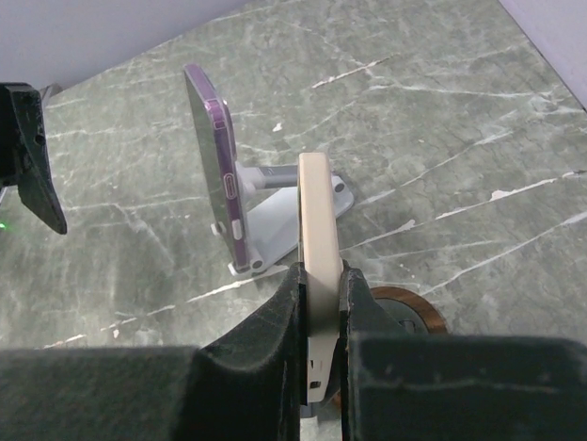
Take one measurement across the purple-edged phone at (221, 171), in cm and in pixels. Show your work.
Actual size ≈ 15.5 cm
Opposite edges: (202, 70), (241, 273)
Size in pixels = √((241 - 202)² + (273 - 70)²) = 207 px
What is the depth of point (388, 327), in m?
0.09
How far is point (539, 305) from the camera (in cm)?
26.4
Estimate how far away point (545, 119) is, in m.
0.34
